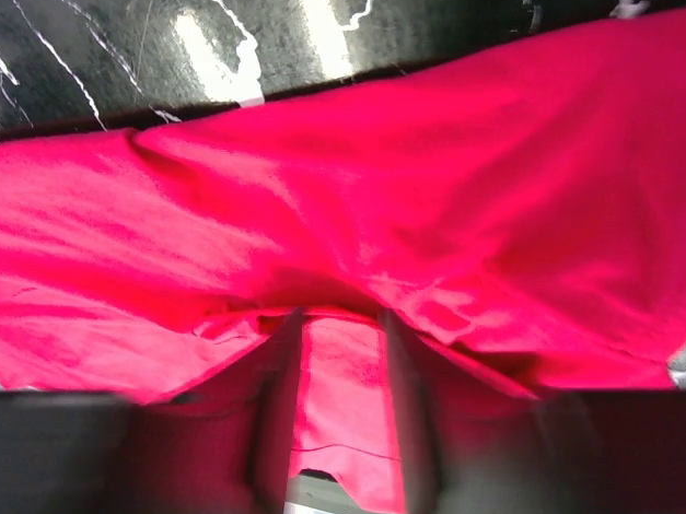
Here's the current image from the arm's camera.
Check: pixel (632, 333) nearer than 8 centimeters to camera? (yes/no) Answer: No.
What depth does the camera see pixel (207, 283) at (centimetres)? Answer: Roughly 21.0 centimeters from the viewpoint.
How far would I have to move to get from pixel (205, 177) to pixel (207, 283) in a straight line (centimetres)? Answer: I'd say 7.0 centimeters.
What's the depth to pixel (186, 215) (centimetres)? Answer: Estimated at 16.8 centimeters.
